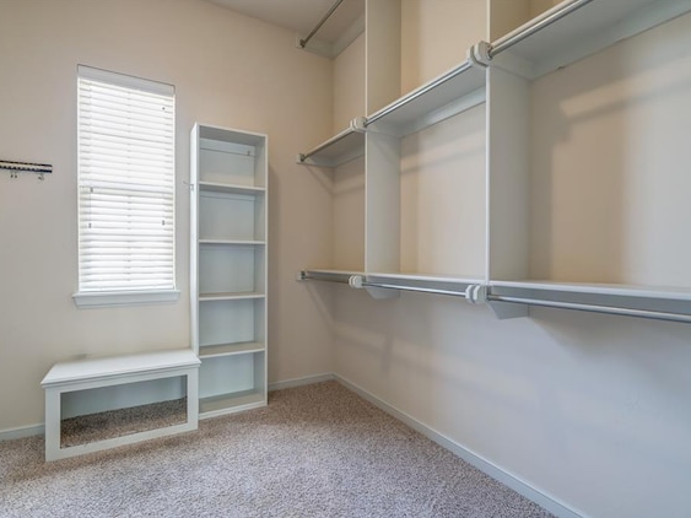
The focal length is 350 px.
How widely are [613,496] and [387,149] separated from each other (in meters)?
2.11

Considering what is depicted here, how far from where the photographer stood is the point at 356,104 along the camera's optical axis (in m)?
2.98

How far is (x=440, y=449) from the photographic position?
81.2 inches

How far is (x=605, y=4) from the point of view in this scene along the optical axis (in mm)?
1233

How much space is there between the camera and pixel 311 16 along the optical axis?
2.88m

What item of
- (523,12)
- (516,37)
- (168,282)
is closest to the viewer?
(516,37)

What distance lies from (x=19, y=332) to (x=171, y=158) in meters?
1.49

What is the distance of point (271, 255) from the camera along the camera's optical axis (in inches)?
118

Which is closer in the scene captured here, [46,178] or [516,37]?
[516,37]

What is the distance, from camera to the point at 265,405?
2.65 meters

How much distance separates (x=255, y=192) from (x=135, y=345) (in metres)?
1.43

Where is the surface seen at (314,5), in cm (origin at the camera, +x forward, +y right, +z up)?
(275, -25, 201)

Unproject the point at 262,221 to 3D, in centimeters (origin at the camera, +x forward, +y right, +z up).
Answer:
(273, -67, 30)

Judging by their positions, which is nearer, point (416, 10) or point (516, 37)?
point (516, 37)

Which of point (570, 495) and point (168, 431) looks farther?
point (168, 431)

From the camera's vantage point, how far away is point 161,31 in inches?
100

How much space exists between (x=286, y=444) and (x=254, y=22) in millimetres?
3253

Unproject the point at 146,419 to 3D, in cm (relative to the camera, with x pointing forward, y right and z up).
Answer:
(234, -136, -109)

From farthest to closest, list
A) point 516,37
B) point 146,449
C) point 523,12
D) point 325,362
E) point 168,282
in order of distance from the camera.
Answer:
point 325,362 > point 168,282 > point 146,449 > point 523,12 > point 516,37

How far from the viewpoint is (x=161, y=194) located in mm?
2554

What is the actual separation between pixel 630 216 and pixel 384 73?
5.68ft

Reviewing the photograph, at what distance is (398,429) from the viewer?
2322 millimetres

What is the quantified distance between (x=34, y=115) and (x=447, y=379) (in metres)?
3.06
